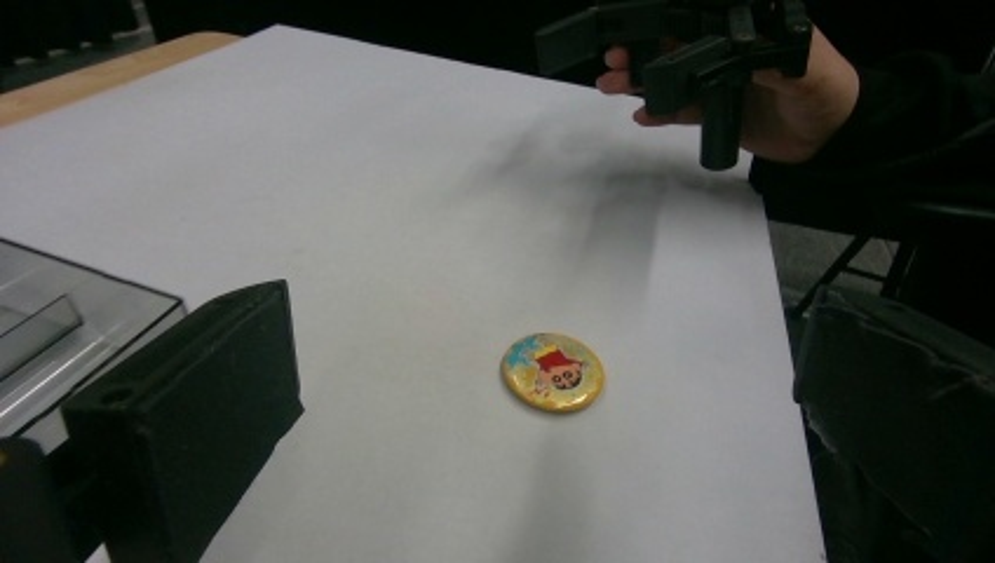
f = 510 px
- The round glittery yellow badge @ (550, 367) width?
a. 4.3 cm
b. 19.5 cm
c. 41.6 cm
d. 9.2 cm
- a
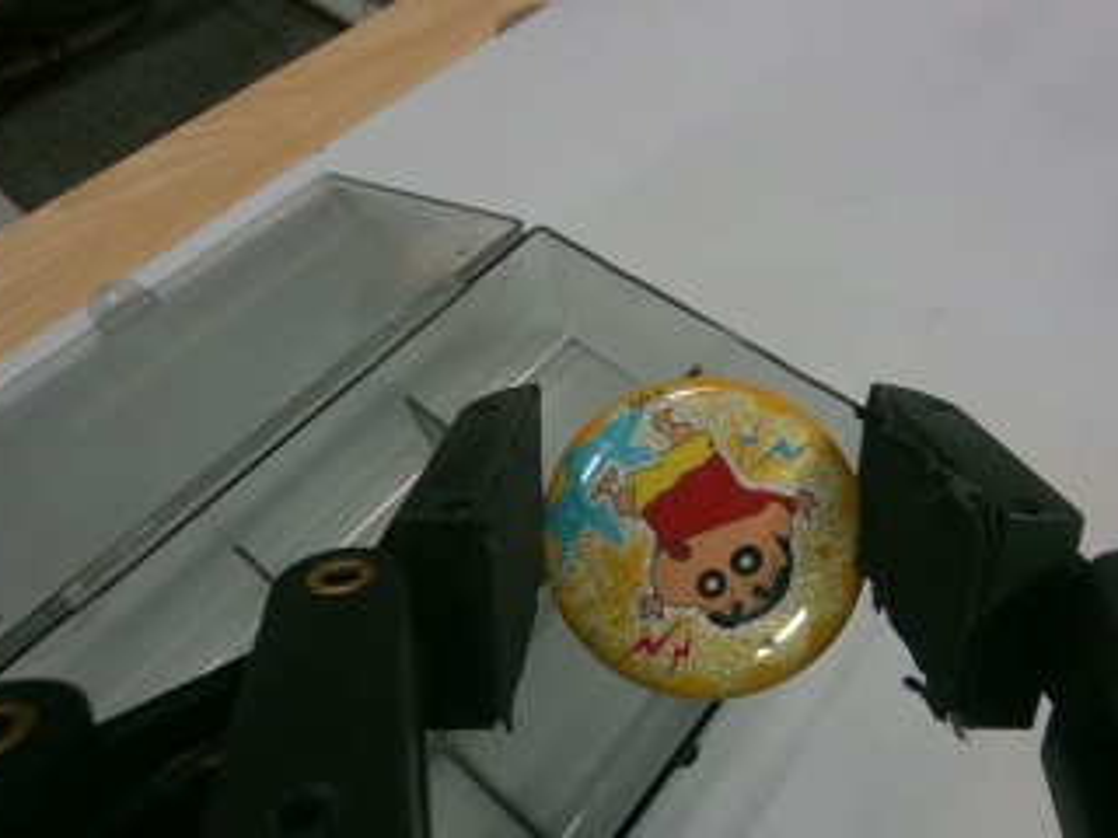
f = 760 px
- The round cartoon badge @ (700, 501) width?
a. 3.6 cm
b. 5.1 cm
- a
